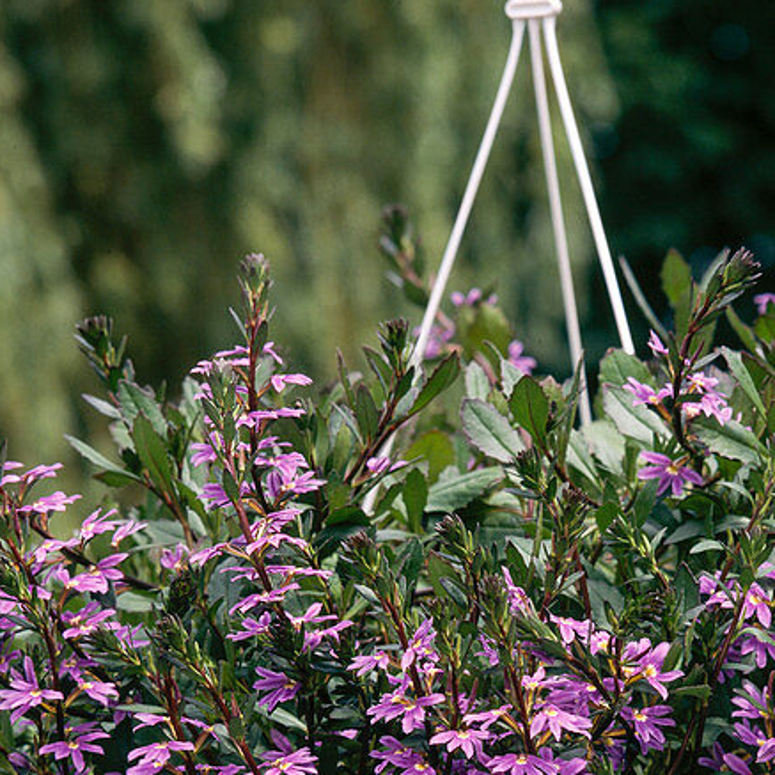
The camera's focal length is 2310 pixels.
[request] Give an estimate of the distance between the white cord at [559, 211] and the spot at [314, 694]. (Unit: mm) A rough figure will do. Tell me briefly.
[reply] 309 millimeters
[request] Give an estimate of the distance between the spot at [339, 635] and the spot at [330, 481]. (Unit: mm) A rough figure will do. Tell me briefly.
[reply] 69 millimeters
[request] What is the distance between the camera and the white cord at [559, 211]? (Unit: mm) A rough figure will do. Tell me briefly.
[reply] Somewhere near 1064 millimeters.
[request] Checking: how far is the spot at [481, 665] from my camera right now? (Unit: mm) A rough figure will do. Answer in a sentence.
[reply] It's 857 millimeters away.
